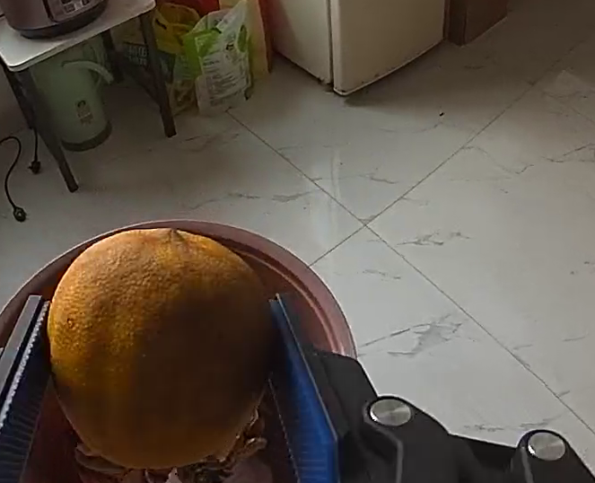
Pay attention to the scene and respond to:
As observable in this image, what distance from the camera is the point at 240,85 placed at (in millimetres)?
1564

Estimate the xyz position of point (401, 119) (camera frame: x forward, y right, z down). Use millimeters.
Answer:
(1522, 303, -330)

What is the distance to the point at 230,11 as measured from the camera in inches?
55.45

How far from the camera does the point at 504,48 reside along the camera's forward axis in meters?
1.727

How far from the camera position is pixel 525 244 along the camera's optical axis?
1251 millimetres

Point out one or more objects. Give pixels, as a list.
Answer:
- brown pot [324, 331]

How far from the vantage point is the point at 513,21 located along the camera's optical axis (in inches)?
71.69

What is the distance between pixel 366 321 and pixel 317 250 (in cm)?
21.4

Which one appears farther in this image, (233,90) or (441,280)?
(233,90)

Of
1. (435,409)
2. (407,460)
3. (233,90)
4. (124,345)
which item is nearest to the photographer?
(407,460)

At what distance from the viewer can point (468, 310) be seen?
45.54 inches

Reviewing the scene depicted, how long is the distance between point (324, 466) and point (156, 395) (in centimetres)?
3.4

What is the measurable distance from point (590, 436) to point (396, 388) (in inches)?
17.17

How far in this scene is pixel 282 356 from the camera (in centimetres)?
10.7

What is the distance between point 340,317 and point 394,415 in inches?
11.15

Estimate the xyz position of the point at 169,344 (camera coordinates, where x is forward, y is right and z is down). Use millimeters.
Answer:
(96, -22, 19)

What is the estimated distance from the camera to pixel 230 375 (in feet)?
0.334

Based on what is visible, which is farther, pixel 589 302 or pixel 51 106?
pixel 51 106
